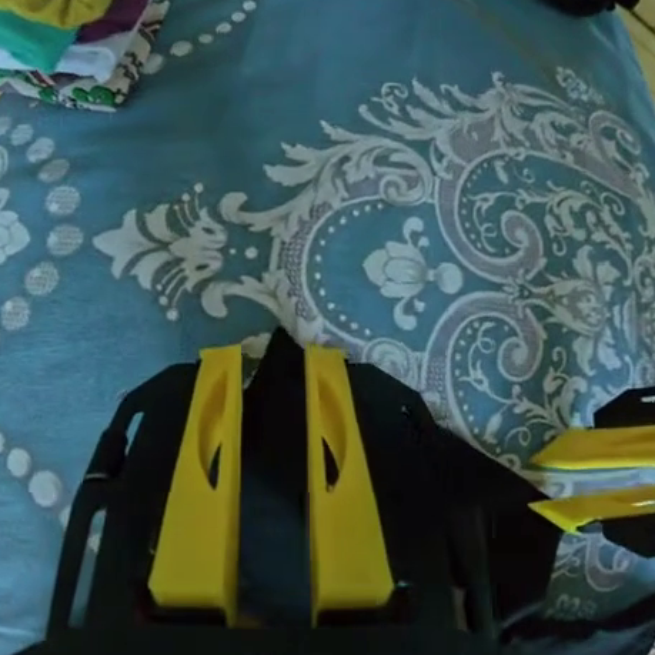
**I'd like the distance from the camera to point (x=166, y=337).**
0.211 m

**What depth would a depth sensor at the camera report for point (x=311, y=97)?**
0.261 m

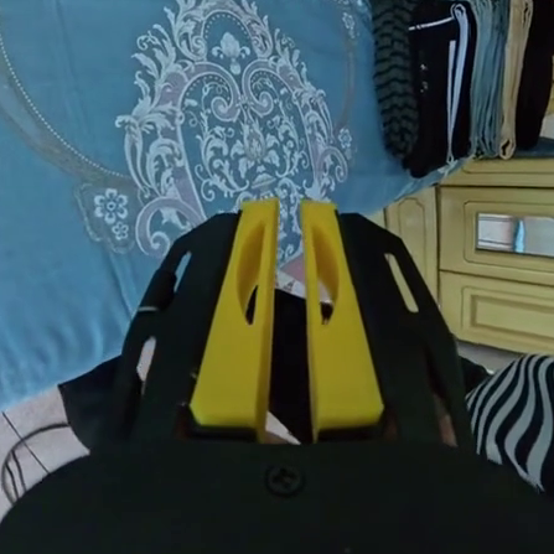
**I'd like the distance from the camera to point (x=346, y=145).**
0.692 m

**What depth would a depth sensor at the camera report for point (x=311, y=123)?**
0.611 m

